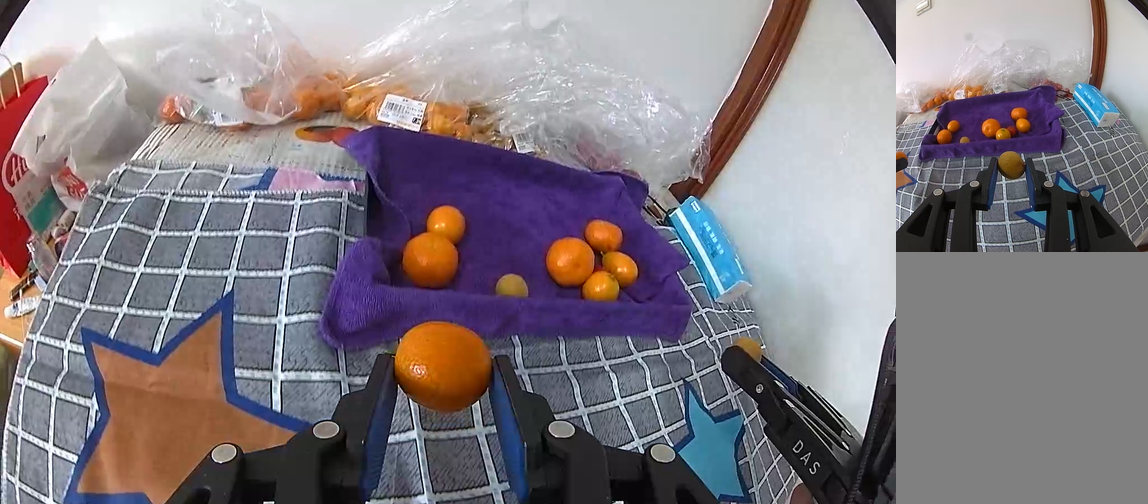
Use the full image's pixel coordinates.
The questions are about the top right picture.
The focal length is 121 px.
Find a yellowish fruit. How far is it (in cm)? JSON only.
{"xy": [1011, 165], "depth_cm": 10.3}
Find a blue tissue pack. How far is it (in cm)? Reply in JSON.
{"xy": [1095, 104], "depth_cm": 26.4}
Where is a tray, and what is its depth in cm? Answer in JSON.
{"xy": [989, 149], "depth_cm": 23.8}
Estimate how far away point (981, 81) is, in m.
0.439
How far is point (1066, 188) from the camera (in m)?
0.180
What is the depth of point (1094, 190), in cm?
15.9
